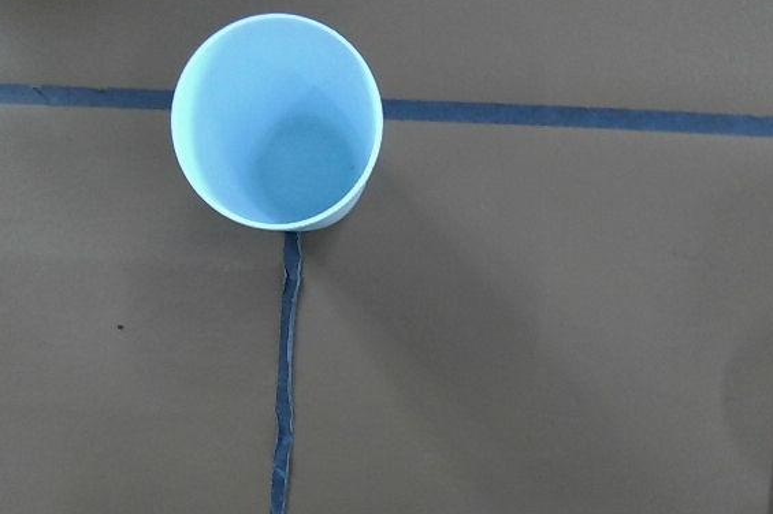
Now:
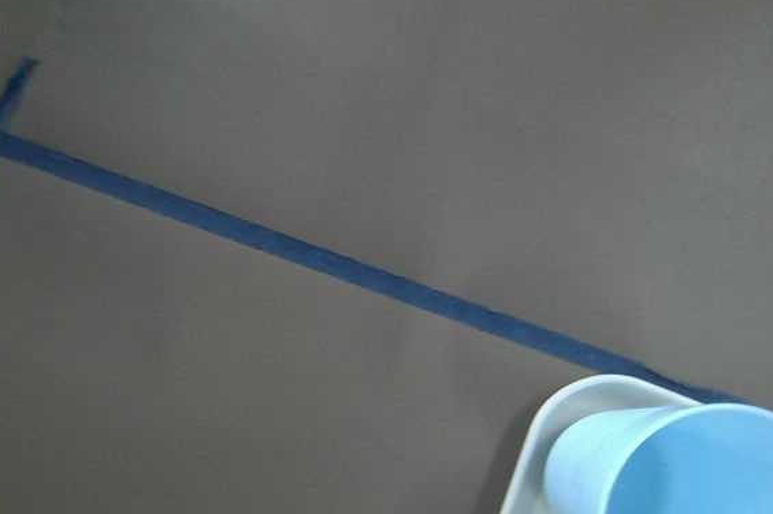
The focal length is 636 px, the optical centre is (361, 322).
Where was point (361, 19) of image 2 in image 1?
[627, 75]
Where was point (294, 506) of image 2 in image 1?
[630, 499]
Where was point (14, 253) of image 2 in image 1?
[360, 313]
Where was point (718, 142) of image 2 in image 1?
out of view
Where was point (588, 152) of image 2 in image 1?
out of view
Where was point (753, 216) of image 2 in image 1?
out of view
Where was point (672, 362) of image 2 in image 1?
out of view
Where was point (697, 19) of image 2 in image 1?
out of view
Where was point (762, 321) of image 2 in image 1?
out of view
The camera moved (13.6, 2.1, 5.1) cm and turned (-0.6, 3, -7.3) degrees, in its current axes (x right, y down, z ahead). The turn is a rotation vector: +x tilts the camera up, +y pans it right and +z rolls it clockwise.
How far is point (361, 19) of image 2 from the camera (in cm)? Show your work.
Match in image 1: (627, 75)
Lens distortion: small
Corrected for the turn = (627, 75) rotated by (0.6, -3, 7.3) degrees = (619, 106)
Parallax in x = 619 - 361 = 258 px
Pixels from centre = 619 - 361 = 258 px
Depth = (focal length * move right - pixels from centre * move ahead) / parallax = (636 * 13.6 - 258 * 5.1) / 258 = (8649.6 - 1315.8) / 258 = 7333.8 / 258 = 28.4 cm
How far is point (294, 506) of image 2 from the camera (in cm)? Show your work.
Match in image 1: (630, 499)
Lens distortion: small
Corrected for the turn = (630, 499) rotated by (0.6, -3, 7.3) degrees = (567, 518)
Parallax in x = 567 - 294 = 273 px
Pixels from centre = 567 - 361 = 206 px
Depth = (focal length * move right - pixels from centre * move ahead) / parallax = (636 * 13.6 - 206 * 5.1) / 273 = (8649.6 - 1050.6) / 273 = 7599 / 273 = 27.8 cm
